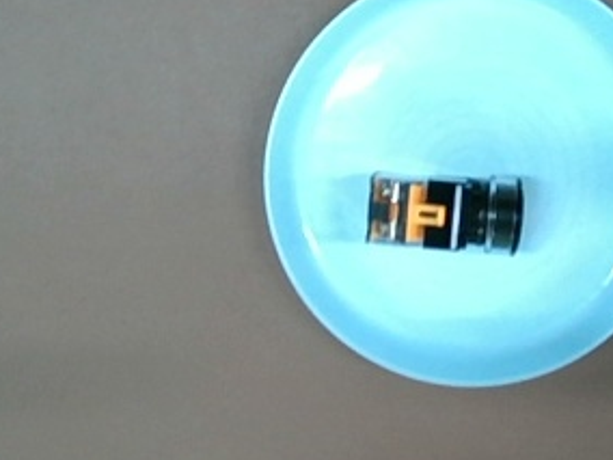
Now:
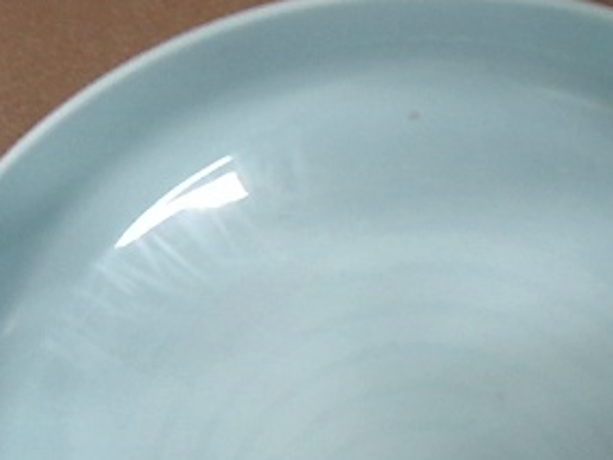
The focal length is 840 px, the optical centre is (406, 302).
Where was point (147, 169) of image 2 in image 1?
[401, 13]
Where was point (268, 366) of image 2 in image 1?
[428, 97]
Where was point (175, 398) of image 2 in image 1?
[390, 104]
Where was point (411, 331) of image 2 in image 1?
[483, 92]
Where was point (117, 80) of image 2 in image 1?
out of view
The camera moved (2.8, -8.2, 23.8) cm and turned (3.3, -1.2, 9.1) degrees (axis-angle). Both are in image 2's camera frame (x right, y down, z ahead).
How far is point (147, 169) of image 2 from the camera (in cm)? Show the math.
In image 1: (401, 13)
Lens distortion: small
Corrected for the turn = (401, 13) rotated by (-3.3, 1.2, -9.1) degrees = (377, 69)
Parallax in x = 377 - 147 = 230 px
Pixels from centre = 377 - 406 = -29 px
Depth = (focal length * move right - pixels from centre * move ahead) / parallax = (840 * 2.8 - (-29) * 23.8) / 230 = (2352 - (-690.2)) / 230 = 3042.2 / 230 = 13.2 cm
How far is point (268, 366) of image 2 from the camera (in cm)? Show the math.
In image 1: (428, 97)
Lens distortion: small
Corrected for the turn = (428, 97) rotated by (-3.3, 1.2, -9.1) degrees = (417, 145)
Parallax in y = 145 - 366 = -221 px
Pixels from centre = 145 - 302 = -157 px
Depth = (focal length * move down - pixels from centre * move ahead) / parallax = (840 * (-8.2) - (-157) * 23.8) / (-221) = (-6888 - (-3736.6)) / (-221) = -3151.4 / (-221) = 14.3 cm
